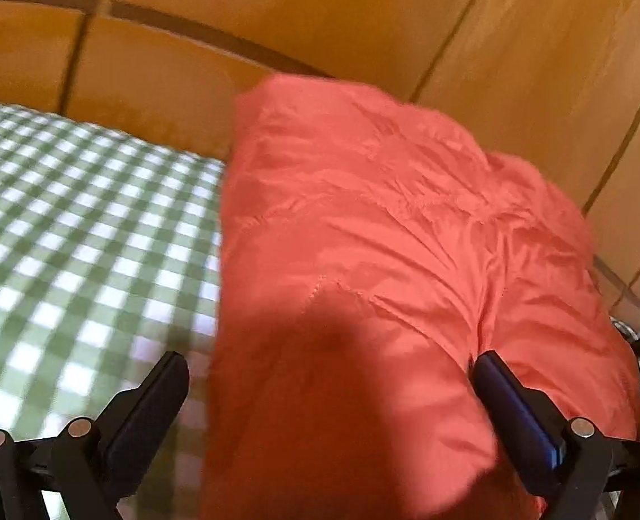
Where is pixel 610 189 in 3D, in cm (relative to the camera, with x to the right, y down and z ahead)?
(45.4, -11.1, 39.8)

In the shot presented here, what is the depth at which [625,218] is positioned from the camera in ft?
1.45

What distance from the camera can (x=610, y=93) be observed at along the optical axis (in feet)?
0.97

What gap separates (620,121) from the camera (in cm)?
31.8

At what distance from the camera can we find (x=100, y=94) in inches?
12.25

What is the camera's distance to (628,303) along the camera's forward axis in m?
0.62

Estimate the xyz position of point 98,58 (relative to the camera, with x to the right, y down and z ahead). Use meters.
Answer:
(-0.253, -0.226, 0.285)

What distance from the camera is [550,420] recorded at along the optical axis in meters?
0.07

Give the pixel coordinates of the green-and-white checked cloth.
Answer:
(22, 232)

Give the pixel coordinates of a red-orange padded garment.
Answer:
(389, 288)

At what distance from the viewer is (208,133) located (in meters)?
0.36

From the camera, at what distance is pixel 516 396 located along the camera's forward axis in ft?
0.26
